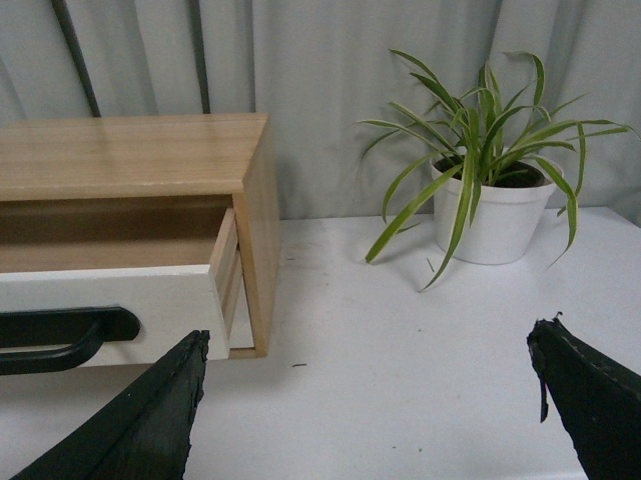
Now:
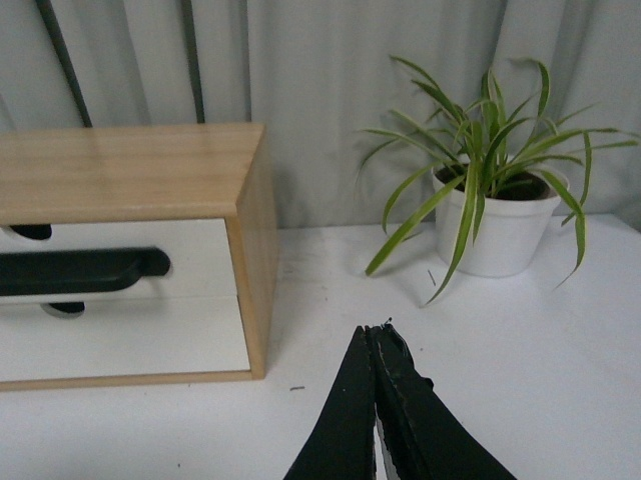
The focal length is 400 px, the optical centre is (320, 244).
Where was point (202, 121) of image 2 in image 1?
[208, 112]
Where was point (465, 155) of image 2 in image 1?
[462, 147]
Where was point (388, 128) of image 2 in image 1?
[388, 120]
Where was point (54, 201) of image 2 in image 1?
[69, 179]
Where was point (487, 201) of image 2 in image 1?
[483, 188]
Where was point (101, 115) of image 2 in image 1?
[111, 109]
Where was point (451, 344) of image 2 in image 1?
[448, 325]
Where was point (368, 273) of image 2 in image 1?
[368, 260]
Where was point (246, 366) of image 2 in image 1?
[250, 344]
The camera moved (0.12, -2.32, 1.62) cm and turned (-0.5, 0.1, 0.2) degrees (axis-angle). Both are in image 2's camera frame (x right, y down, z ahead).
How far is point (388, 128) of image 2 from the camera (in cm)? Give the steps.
In image 1: (388, 120)
Lens distortion: small
Without the rotation = (388, 120) rotated by (0.5, -0.1, -0.2) degrees = (387, 116)
Parallax in y = 116 - 128 = -12 px
Pixels from centre = 116 - 244 = -128 px
Depth = (focal length * move down - pixels from centre * move ahead) / parallax = (400 * (-2.32) - (-128) * 1.62) / (-12) = (-928 - (-207.36)) / (-12) = -720.64 / (-12) = 60.1 cm
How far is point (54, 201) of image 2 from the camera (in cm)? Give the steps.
In image 1: (69, 179)
Lens distortion: small
Without the rotation = (69, 179) rotated by (0.5, -0.1, -0.2) degrees = (67, 176)
Parallax in y = 176 - 201 = -25 px
Pixels from centre = 176 - 244 = -68 px
Depth = (focal length * move down - pixels from centre * move ahead) / parallax = (400 * (-2.32) - (-68) * 1.62) / (-25) = (-928 - (-110.16)) / (-25) = -817.84 / (-25) = 32.7 cm
